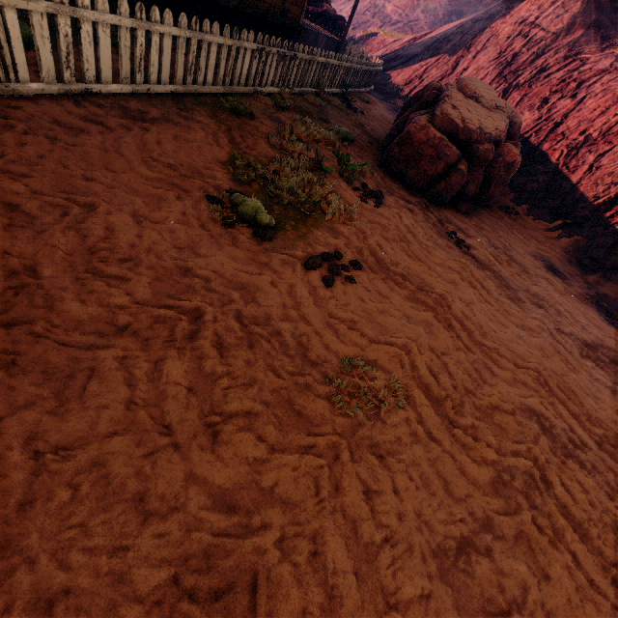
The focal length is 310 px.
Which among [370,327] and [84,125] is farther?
[84,125]

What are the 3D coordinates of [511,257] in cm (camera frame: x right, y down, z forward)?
(406, -104, 621)

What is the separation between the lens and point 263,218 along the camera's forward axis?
10.6 ft

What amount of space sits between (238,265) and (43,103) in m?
3.07

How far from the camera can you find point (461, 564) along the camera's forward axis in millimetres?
1900

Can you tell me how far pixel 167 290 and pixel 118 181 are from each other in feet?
4.87

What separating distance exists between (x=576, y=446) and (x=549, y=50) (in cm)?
1504

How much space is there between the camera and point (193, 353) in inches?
84.3

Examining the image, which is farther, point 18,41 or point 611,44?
point 611,44

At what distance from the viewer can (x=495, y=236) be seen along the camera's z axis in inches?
265

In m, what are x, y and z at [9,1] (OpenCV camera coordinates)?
(-2.73, -2.81, 2.82)

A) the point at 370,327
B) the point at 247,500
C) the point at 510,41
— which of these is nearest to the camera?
the point at 247,500

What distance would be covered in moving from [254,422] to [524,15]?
18.6m

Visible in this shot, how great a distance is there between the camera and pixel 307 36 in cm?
1127

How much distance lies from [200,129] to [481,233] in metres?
5.65

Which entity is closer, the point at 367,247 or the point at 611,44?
the point at 367,247

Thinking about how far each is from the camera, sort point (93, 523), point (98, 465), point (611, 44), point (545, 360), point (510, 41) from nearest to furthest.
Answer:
point (93, 523) < point (98, 465) < point (545, 360) < point (611, 44) < point (510, 41)

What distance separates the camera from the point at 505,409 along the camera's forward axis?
2988 mm

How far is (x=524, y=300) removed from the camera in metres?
5.00

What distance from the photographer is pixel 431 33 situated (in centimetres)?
1872

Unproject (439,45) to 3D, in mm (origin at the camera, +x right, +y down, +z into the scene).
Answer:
(6467, -13006, 15273)

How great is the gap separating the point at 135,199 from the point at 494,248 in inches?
247

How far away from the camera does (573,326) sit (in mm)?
5090
